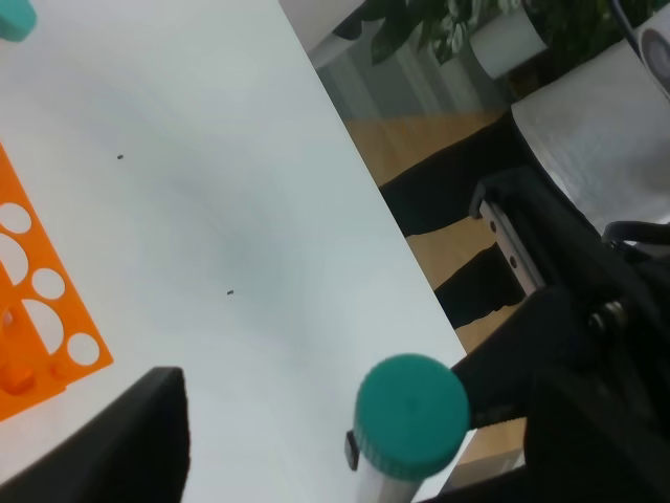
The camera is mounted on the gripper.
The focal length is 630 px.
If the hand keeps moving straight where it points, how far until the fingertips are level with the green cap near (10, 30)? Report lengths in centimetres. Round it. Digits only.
31
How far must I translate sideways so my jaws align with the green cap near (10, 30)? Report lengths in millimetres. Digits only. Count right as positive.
-200
